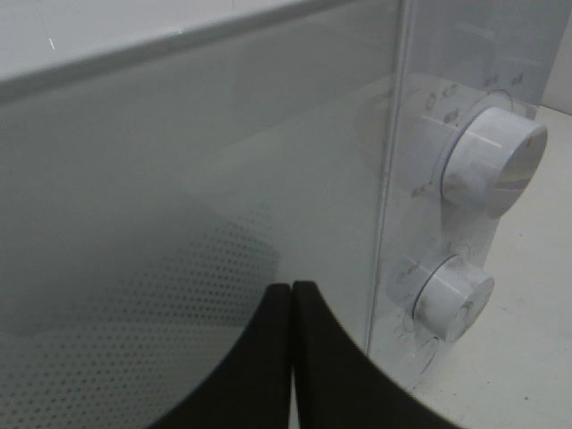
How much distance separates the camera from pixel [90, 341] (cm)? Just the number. 9
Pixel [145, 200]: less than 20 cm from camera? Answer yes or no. yes
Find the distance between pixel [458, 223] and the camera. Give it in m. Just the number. 0.19
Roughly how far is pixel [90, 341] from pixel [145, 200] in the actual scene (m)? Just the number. 0.03
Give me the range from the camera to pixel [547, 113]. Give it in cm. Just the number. 57
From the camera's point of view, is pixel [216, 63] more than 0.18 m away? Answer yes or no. no
